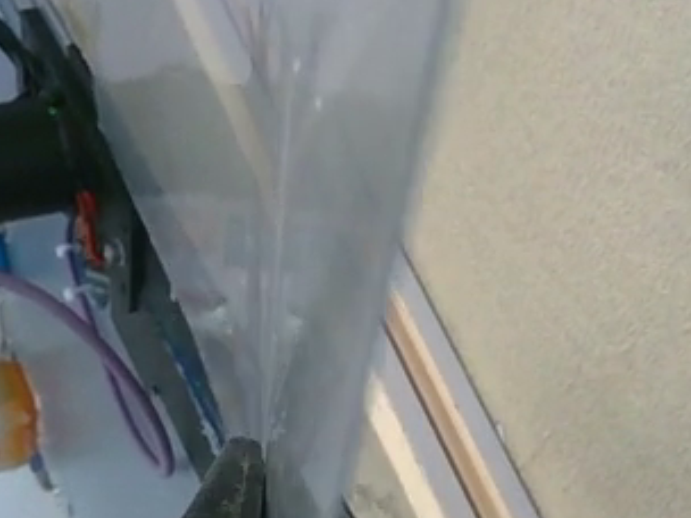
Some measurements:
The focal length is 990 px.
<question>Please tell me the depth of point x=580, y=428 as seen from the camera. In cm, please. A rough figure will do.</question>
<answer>roughly 21 centimeters</answer>
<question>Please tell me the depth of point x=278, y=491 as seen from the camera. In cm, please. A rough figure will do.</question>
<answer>roughly 11 centimeters</answer>
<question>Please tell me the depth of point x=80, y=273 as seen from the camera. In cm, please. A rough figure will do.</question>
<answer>roughly 59 centimeters</answer>
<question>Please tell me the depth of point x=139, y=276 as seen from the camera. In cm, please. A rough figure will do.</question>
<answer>roughly 48 centimeters</answer>
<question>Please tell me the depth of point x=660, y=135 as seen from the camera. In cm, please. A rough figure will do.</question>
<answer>roughly 18 centimeters</answer>
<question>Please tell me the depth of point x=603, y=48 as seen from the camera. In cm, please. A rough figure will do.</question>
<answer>roughly 18 centimeters</answer>
